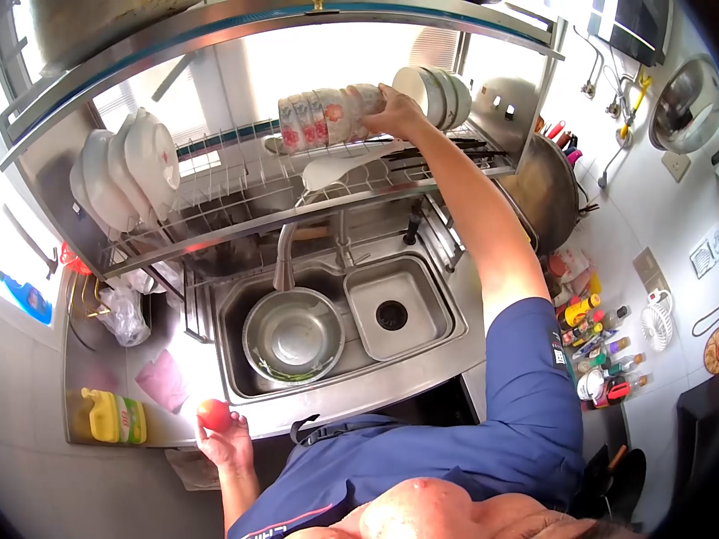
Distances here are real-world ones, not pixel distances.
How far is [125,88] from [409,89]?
631 millimetres

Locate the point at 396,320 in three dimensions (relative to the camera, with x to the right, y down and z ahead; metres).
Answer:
(0.127, 0.176, 0.935)

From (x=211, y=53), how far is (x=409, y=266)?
88.2 cm

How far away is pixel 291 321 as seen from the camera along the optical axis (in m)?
0.95

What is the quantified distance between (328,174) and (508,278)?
0.33m

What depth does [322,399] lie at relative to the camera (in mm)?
662

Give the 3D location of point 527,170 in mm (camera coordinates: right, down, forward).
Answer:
(509, -283, 676)

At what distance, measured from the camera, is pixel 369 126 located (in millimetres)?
425

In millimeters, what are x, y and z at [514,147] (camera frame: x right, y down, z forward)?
(337, -250, 478)

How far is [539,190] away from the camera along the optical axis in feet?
2.14

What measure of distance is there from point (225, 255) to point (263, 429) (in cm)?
47.0

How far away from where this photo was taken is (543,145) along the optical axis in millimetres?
581

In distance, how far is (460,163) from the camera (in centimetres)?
33.3

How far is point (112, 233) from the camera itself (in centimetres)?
30.5

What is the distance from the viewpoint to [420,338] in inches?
35.63

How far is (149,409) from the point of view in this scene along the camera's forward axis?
58.3 cm
